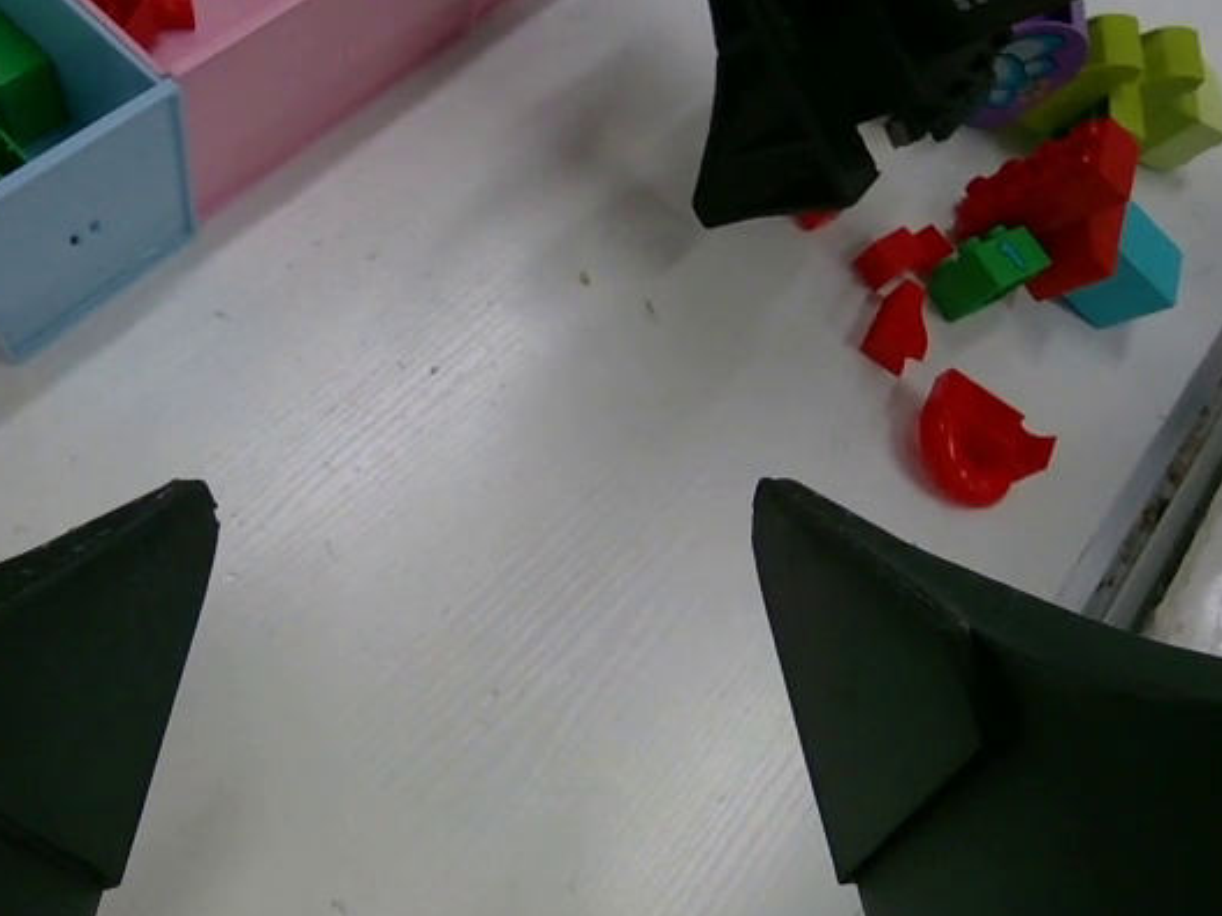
Prompt: Once the photo is flipped left to right, which side of the frame holds the small red lego at (893, 342), left or right?
Response: left

Prompt: Which half, bottom or top, does the small red lego at (893, 342) occupy after the frame is given a three-quarter turn anticlockwise?
Response: bottom

